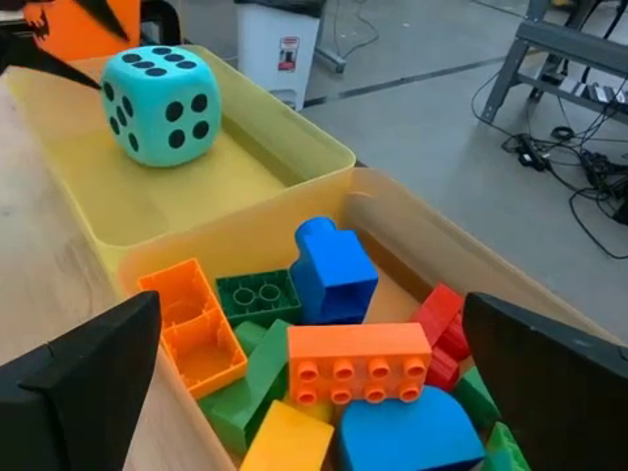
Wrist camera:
Operator: How far is the cyan die located at column 161, row 106 from where the picture was taken? I need it in cm.
Robot: 32.9 cm
Operator: Between the point at column 126, row 223 and the point at column 603, row 87, which is nearer the lens?
Robot: the point at column 126, row 223
Operator: How much distance separates the camera from the point at column 83, row 397? I need it in cm.
Robot: 6.6 cm
Operator: Depth comparison between the point at column 423, row 317 and the point at column 520, row 32: which is farther?
Robot: the point at column 520, row 32
Operator: How far is the point at column 423, row 317 from the cyan die located at column 161, row 106? I need it in cm.
Robot: 25.1 cm
